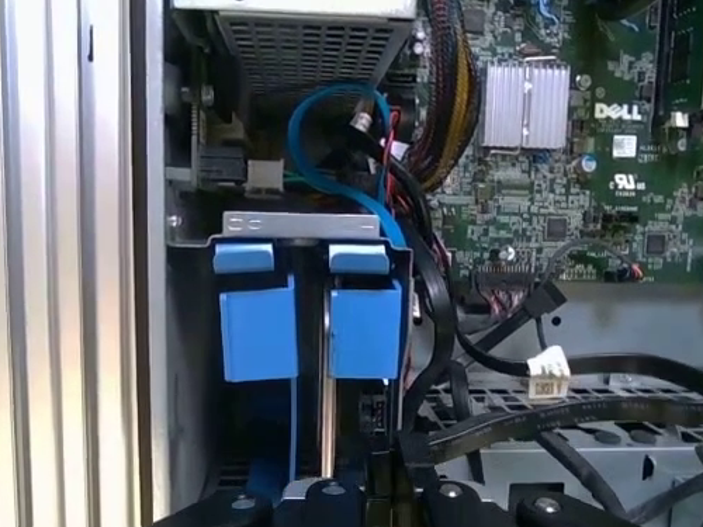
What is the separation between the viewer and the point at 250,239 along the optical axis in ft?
0.510

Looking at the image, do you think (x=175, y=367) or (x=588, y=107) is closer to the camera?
(x=175, y=367)

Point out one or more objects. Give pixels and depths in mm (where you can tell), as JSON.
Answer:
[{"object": "white plug", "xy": [544, 374], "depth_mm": 293}, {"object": "blue cable", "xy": [295, 137]}]

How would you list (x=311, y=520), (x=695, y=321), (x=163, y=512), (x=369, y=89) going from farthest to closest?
(x=695, y=321)
(x=369, y=89)
(x=163, y=512)
(x=311, y=520)

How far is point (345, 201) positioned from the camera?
0.213 meters

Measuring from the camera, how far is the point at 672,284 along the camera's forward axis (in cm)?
32.6

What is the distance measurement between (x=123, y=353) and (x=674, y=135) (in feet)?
1.057

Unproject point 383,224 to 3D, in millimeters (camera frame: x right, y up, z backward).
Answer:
(11, 14, -198)

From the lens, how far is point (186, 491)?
189 mm

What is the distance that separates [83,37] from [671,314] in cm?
36.2

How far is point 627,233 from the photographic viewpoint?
0.309m

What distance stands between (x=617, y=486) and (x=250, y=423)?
0.173 metres

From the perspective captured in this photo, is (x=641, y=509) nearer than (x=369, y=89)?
No

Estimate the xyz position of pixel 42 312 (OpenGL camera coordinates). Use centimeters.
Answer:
(-16.8, -2.7, -29.4)

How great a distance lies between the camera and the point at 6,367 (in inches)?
11.57

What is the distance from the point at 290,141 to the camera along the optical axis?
217 millimetres

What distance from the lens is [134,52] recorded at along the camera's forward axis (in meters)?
0.137

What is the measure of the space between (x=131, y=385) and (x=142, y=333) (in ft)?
0.587
